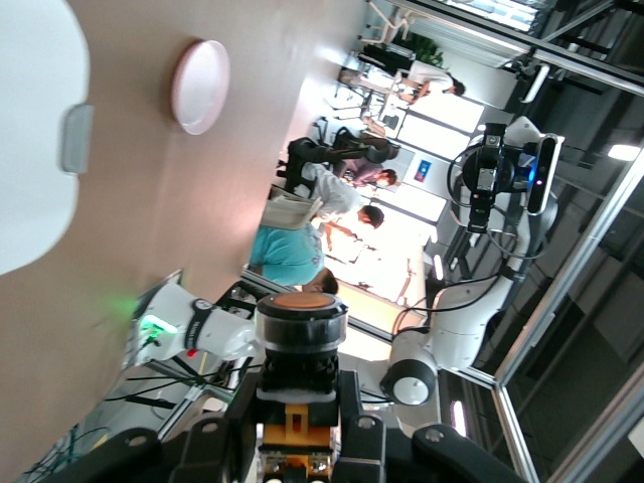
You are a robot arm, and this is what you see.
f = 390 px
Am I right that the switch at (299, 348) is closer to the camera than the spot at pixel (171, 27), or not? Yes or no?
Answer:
Yes.
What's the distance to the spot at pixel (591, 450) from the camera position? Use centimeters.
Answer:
93.5 centimeters.
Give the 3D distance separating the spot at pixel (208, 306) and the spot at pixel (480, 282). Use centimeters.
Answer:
62.3 centimeters.
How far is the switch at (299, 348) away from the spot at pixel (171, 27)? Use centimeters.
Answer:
65.5 centimeters.
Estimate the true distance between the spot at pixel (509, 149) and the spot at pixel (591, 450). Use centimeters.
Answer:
81.1 centimeters.
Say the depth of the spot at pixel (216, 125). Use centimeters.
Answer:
88.0 centimeters.
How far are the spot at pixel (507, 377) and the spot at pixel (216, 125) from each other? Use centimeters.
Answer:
126.2 centimeters.
